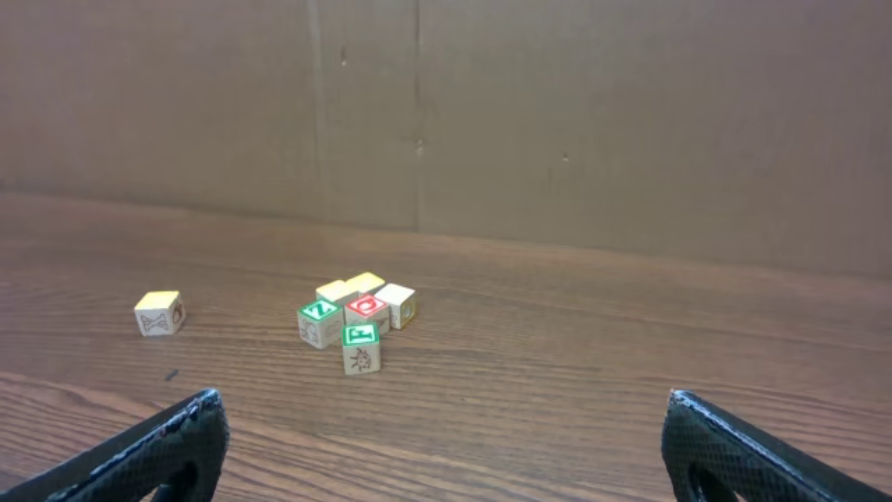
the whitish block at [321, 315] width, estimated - 4.0 cm
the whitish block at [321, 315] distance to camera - 40.4 cm
